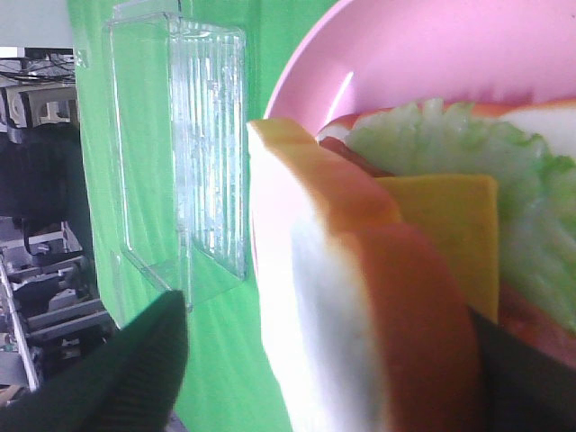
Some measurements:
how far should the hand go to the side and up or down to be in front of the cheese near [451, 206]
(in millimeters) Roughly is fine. 43 mm to the right, 28 mm up
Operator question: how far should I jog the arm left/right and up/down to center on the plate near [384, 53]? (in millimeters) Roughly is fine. 40 mm to the right, 63 mm up
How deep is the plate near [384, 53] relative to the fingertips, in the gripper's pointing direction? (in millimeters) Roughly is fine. 85 mm
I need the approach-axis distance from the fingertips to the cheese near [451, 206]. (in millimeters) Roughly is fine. 8 mm
